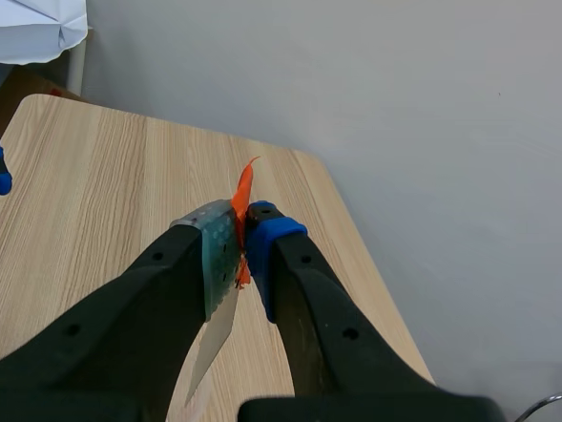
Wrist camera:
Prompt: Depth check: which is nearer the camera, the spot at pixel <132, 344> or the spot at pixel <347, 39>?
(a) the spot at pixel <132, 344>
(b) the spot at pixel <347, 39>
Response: a

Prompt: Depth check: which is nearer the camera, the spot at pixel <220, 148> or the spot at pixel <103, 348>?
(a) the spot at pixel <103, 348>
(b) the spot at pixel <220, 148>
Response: a

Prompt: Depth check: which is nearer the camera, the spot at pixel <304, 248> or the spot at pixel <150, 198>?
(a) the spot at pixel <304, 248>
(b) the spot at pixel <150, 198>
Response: a

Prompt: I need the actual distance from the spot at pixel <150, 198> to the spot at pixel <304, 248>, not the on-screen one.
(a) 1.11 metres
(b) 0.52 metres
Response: b

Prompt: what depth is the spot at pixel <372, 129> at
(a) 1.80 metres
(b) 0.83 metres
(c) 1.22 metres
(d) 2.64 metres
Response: b

